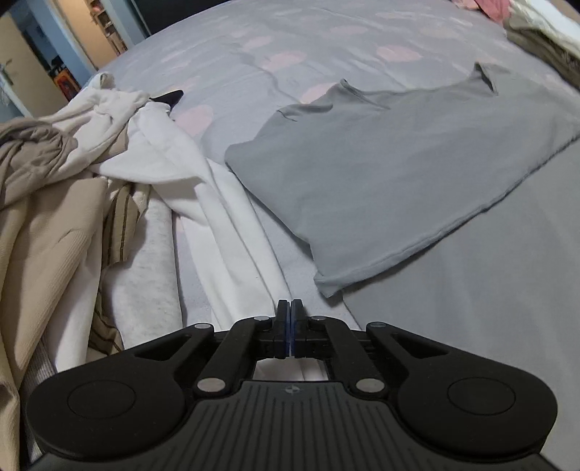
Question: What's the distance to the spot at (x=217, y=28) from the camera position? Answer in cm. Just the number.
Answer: 57.8

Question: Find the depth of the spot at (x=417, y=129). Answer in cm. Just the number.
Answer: 22.3

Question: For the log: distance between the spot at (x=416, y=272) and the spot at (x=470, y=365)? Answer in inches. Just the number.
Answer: 4.4

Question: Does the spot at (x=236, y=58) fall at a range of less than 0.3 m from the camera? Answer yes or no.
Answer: No.

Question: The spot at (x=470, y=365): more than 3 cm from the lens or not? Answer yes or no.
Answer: Yes.

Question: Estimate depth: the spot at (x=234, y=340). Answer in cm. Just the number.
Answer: 8.8

